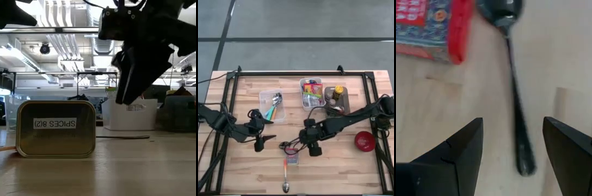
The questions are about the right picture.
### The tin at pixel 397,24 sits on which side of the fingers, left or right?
left

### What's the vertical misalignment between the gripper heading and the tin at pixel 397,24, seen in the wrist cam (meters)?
up by 0.060 m

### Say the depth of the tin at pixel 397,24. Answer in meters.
~0.115 m

